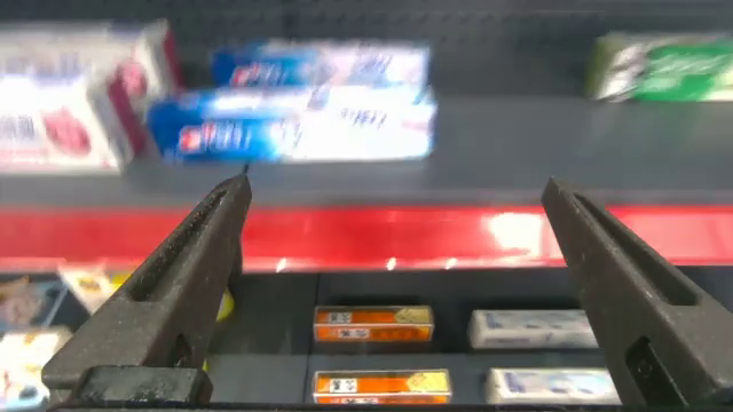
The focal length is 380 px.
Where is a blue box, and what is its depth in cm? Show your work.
Pixel: (273, 62)
Edges: (212, 62), (427, 64)
Size in pixels = √((427 - 212)² + (64 - 62)²) = 215 px
Real size ≈ 18.5 cm
Distance from the camera = focal length × real size / size in pixels = 380 × 18.5 / 215 = 32.7 cm
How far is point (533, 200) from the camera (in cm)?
23.5
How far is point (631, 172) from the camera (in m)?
0.26
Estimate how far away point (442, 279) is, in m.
0.64
